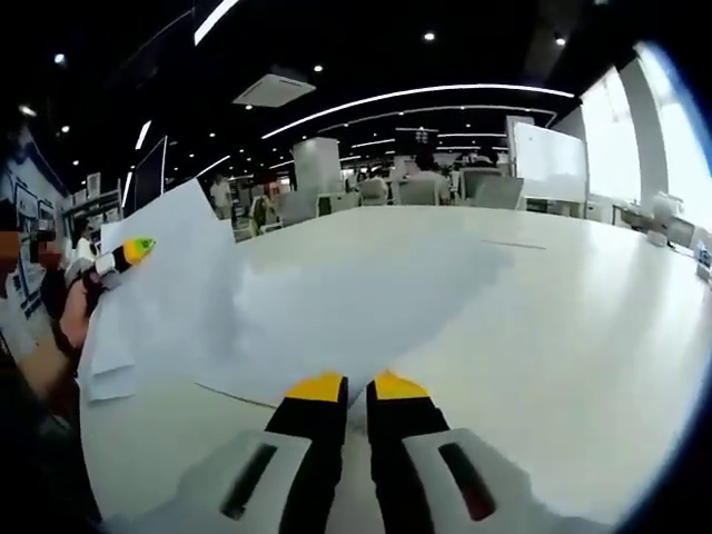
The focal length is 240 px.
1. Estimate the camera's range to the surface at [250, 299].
About 26.4 cm.
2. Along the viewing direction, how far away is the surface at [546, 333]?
14.0 cm, roughly.
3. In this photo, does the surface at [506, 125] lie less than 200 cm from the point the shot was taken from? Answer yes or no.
no
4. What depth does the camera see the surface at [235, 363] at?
Approximately 15.5 cm.
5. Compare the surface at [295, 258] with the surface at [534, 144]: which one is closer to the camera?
Looks like the surface at [295, 258].
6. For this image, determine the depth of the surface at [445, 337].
Estimated at 16.5 cm.
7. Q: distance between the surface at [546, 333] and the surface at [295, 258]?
Roughly 38.8 cm.
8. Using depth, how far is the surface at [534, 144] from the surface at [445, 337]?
~196.9 cm
